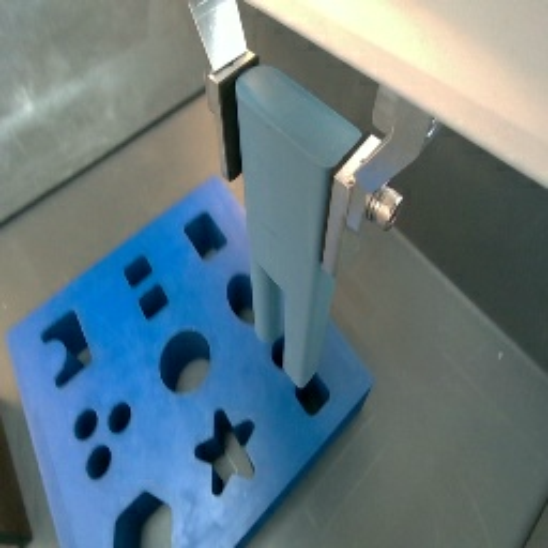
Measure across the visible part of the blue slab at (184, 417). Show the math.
Actual size: about 23.0 cm
Edges: (79, 279), (262, 519)
Size in pixels = sqrt((262 - 79)^2 + (519 - 279)^2) = 302 px
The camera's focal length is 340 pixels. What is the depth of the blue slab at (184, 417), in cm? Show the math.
Depth = focal length * actual size / size in pixels = 340 * 23.0 / 302 = 25.9 cm
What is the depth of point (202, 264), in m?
0.315
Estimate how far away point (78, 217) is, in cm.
41.8
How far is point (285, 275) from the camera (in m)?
0.157
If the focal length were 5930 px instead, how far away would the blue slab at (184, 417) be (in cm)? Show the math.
Depth = focal length * actual size / size in pixels = 5930 * 23.0 / 302 = 451.6 cm
